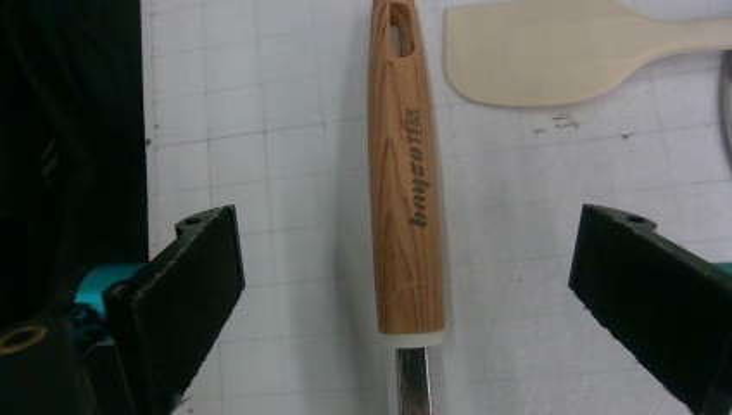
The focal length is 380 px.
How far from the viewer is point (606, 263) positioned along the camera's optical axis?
0.08 meters

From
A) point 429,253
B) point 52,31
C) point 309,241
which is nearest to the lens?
point 429,253

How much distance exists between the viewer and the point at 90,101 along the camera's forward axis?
30.1 centimetres

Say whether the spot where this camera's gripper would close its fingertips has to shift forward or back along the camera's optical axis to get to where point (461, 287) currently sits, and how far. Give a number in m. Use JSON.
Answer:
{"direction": "forward", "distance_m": 0.021}

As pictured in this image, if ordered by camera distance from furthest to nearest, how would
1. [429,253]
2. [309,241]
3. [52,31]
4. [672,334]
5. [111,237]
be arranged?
[52,31] → [111,237] → [309,241] → [429,253] → [672,334]

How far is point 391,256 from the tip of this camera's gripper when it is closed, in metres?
0.009

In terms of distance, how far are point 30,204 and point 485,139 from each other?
313 millimetres

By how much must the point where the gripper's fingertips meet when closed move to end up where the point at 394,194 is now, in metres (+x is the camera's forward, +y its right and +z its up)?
(0.004, 0.000, 0.010)

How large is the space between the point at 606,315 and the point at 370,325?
76 millimetres

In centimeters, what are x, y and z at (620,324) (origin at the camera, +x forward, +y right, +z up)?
(8.0, 5.5, -2.5)

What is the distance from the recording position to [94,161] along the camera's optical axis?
287 mm

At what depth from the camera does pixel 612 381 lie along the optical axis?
125mm

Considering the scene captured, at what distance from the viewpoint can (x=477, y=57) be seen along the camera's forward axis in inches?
5.48

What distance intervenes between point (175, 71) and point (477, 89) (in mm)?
122

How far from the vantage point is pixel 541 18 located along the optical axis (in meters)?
0.14

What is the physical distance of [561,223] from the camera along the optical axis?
132 mm

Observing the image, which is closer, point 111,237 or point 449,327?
point 449,327

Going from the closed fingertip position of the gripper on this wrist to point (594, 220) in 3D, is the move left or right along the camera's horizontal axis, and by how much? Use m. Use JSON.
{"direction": "right", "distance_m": 0.044}

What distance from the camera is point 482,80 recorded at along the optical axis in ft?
0.45

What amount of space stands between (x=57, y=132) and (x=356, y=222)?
286 millimetres

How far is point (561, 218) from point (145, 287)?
127 mm

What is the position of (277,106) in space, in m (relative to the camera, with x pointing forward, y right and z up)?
(0.148, -0.035, 0.040)

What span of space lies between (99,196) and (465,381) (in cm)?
28.4

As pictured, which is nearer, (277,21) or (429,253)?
(429,253)

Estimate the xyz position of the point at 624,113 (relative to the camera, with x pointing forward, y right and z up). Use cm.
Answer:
(13.3, 9.2, 3.3)

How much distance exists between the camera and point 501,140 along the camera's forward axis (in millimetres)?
137

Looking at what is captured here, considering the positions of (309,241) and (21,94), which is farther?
(21,94)
